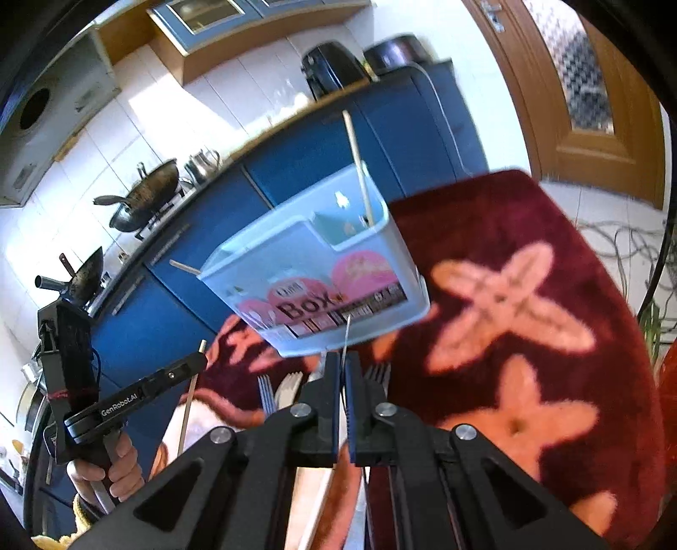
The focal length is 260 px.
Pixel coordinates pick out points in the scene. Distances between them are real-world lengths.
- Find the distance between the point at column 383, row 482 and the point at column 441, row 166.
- 123 centimeters.
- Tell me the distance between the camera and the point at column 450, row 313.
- 22 centimeters.
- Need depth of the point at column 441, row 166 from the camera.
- 103 centimeters.
